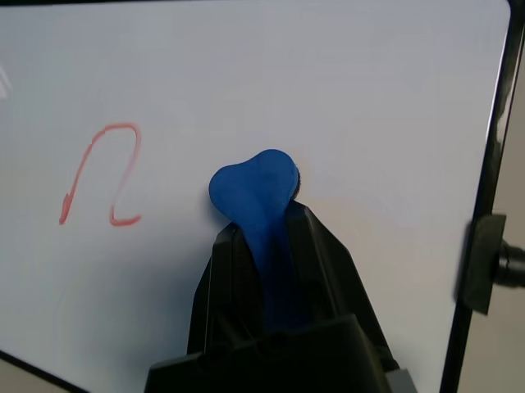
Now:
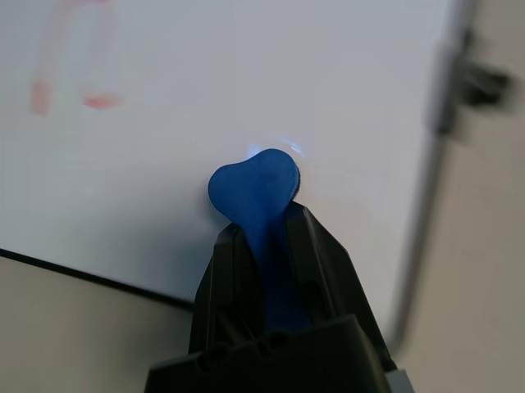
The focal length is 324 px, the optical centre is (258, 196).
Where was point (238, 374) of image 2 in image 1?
on the gripper
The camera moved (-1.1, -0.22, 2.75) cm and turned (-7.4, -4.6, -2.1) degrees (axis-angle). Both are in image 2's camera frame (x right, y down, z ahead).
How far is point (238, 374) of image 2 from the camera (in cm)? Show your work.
Same point in image 1: it moves with the camera, so can't triangulate
Depth by eye: about 6.3 cm
